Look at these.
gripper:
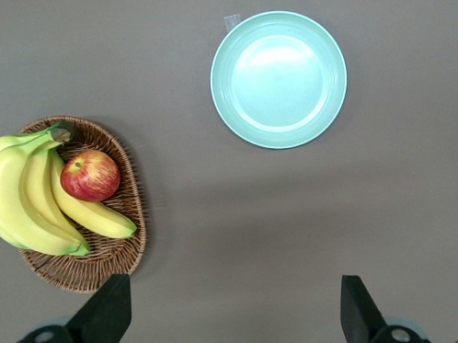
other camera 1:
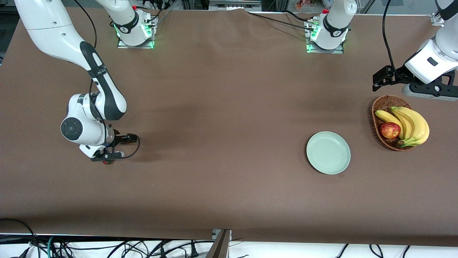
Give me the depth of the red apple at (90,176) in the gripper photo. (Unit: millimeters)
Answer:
487
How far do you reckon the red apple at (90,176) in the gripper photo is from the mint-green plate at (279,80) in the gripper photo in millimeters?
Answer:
301
